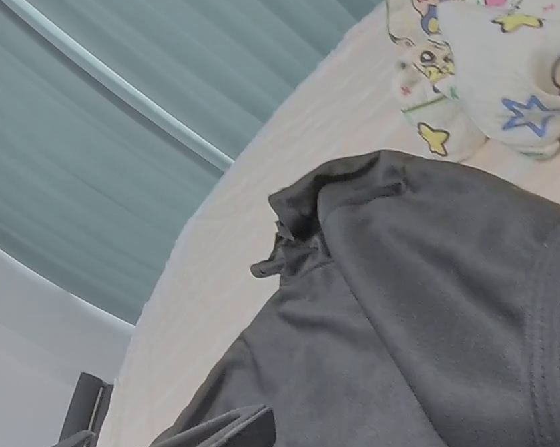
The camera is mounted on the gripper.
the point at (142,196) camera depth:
1.92m
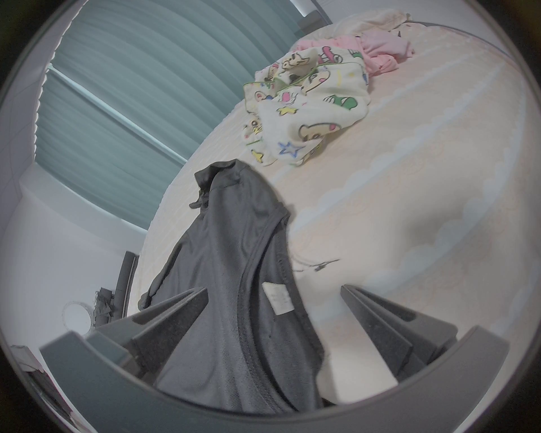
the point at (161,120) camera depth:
1.03m
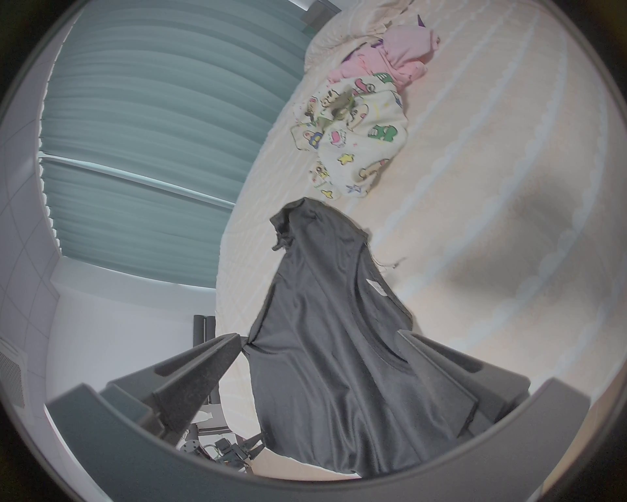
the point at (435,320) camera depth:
0.14m
